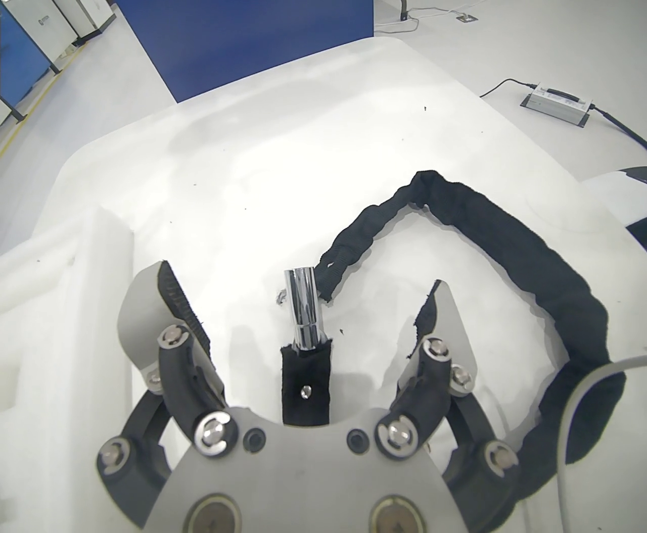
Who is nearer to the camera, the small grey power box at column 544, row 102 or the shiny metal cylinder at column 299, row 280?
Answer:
the shiny metal cylinder
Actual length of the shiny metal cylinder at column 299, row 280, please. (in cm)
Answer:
about 5 cm
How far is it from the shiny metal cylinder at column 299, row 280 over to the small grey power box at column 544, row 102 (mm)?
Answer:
about 1614 mm
